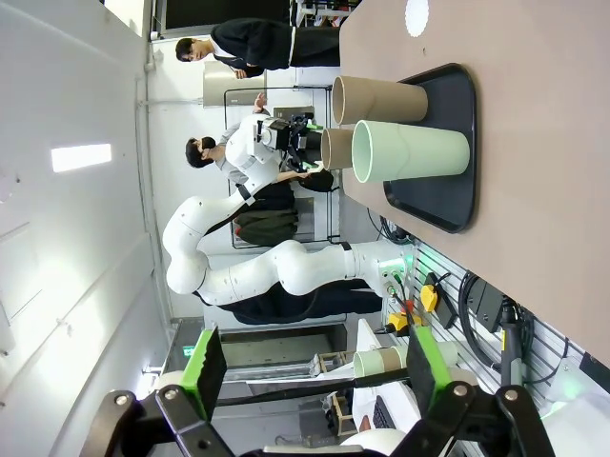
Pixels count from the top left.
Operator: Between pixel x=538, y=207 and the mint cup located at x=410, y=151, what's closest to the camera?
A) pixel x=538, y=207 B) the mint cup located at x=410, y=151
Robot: A
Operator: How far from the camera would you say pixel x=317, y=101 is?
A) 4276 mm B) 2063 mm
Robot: A
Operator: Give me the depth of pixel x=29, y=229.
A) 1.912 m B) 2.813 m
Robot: A
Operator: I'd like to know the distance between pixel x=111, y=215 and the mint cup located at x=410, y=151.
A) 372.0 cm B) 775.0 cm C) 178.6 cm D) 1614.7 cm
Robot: A
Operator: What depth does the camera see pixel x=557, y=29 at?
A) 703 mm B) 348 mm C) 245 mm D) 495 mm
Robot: C
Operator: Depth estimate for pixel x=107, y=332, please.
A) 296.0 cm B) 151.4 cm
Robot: A
